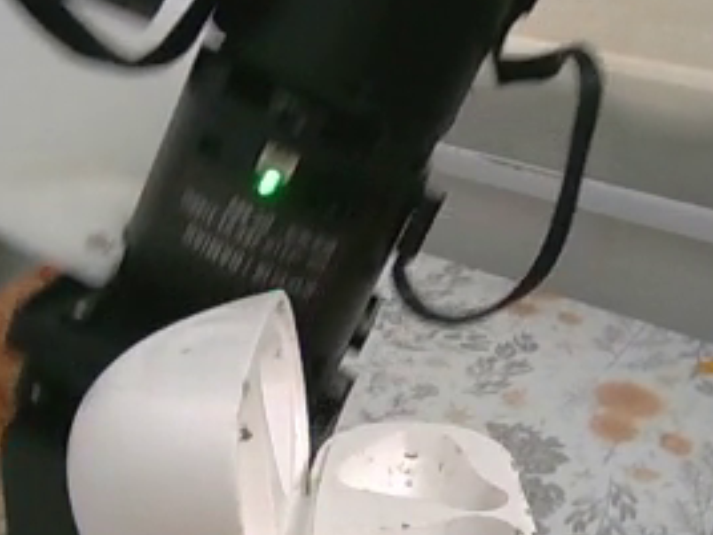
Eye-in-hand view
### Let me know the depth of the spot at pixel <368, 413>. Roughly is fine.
642 mm

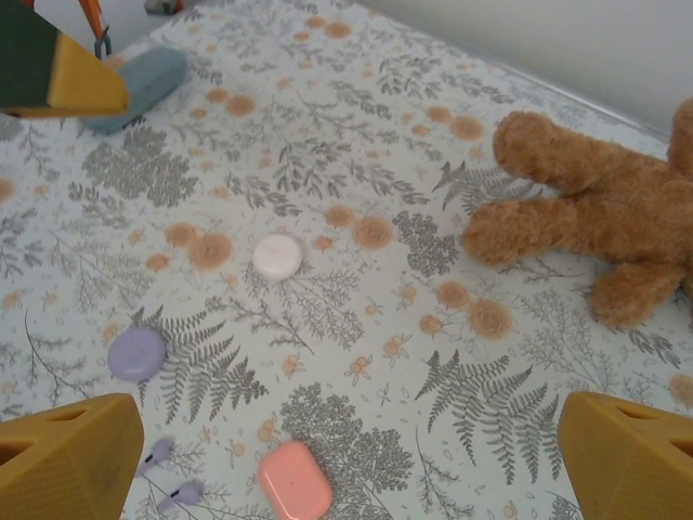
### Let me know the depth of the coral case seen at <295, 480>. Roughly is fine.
327 mm

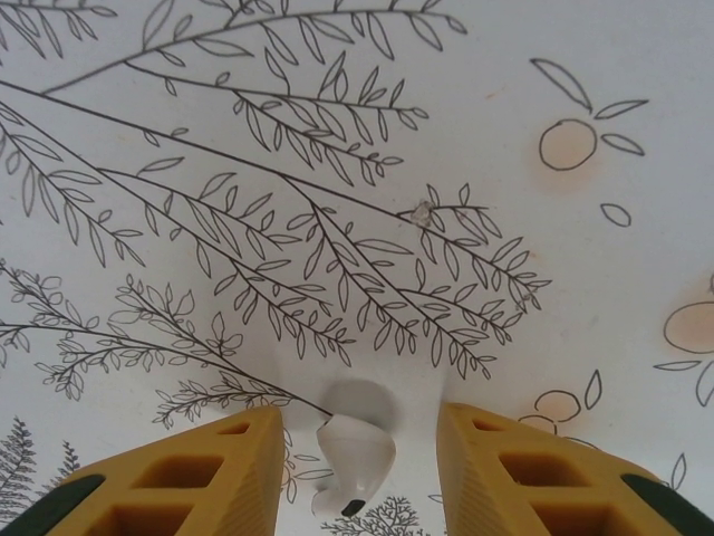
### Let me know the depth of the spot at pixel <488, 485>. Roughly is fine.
62 mm

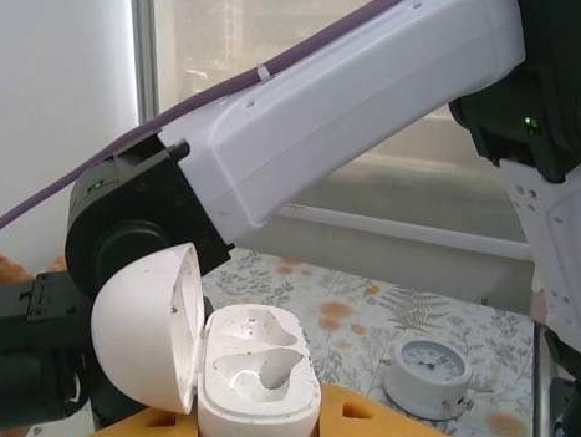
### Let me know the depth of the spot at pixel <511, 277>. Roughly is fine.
832 mm

